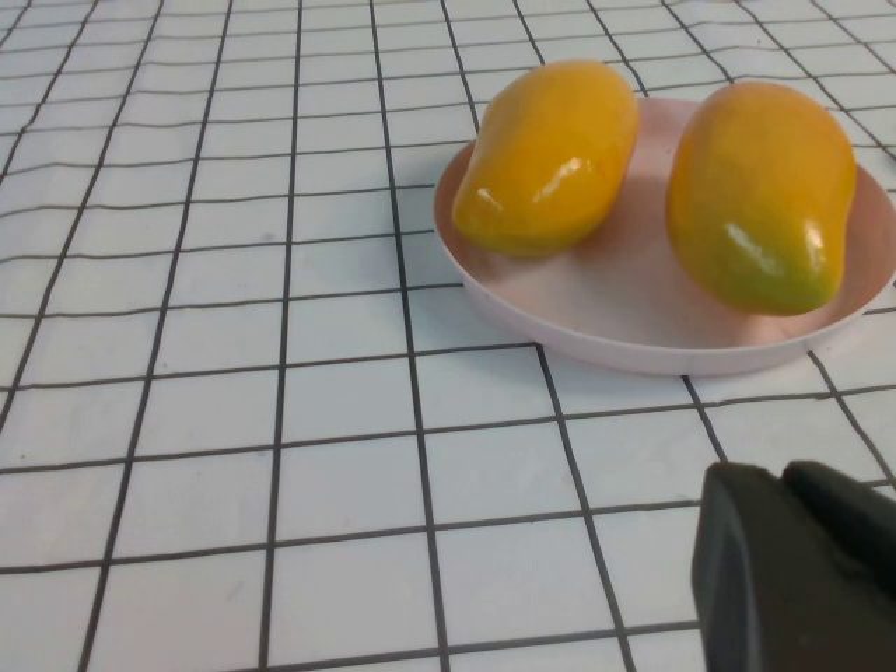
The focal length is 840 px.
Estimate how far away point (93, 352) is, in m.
0.326
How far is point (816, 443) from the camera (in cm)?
27.7
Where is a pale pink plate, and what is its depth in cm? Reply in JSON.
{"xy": [613, 304], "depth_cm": 33.0}
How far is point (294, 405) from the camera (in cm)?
30.0
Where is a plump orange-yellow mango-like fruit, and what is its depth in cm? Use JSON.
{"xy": [555, 143], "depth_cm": 32.1}
